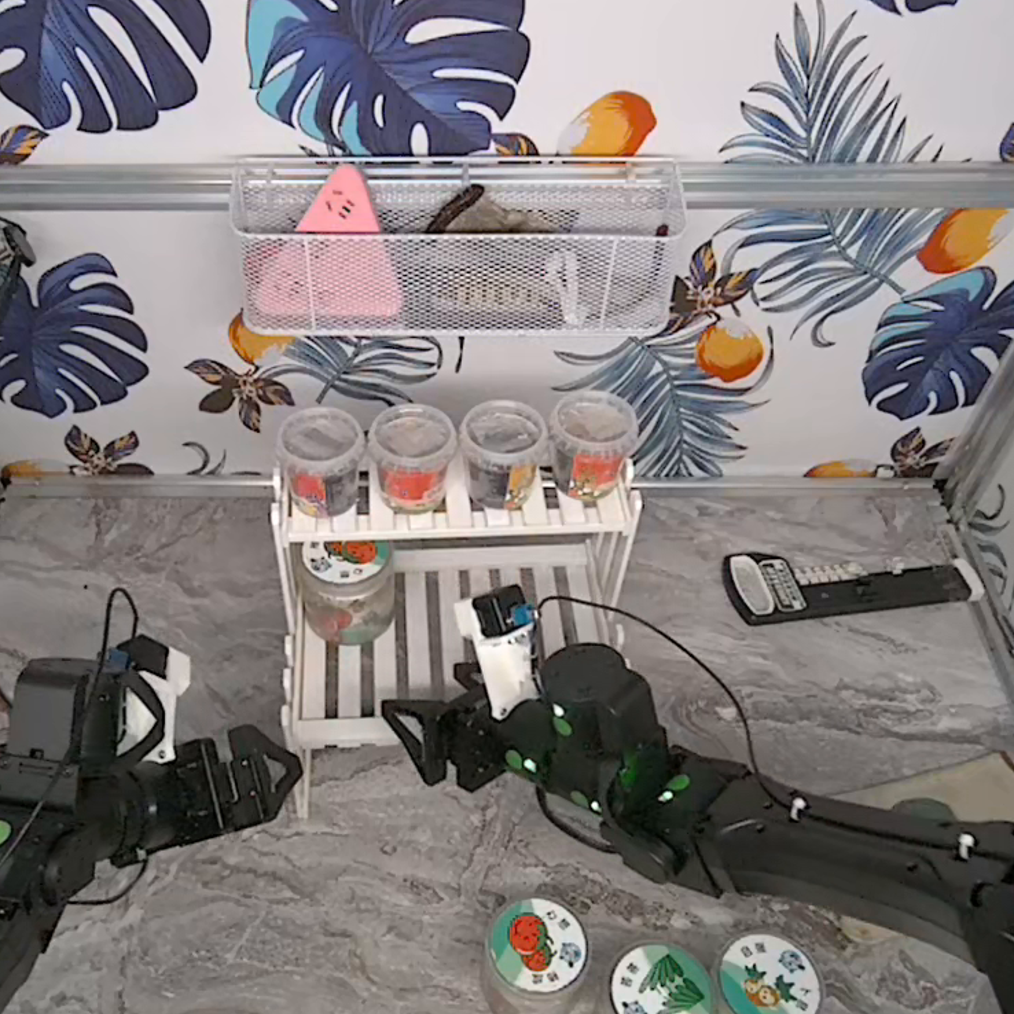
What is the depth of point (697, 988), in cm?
78.4
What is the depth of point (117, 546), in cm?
118.1
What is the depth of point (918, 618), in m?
1.124
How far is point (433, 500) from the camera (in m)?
0.828
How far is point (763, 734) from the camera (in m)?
1.031
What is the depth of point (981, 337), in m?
1.116
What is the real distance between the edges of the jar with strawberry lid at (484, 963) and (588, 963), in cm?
8.1
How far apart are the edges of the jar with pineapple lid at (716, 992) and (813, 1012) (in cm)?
7.5
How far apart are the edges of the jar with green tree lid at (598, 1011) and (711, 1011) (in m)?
0.085
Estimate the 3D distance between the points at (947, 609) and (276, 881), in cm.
78.0
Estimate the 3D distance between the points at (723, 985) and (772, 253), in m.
0.708
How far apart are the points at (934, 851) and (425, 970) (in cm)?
47.9
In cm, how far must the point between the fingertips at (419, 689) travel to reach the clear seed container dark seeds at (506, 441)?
21.2
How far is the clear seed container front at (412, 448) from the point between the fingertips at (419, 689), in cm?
19.6
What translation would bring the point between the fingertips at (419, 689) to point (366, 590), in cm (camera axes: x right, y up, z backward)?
-4.6, 8.2, -3.8
